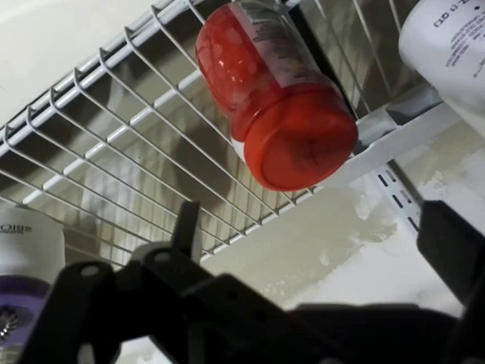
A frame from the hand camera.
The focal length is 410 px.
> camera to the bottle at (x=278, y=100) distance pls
21.4 centimeters.
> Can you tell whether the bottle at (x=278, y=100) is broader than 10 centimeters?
No.
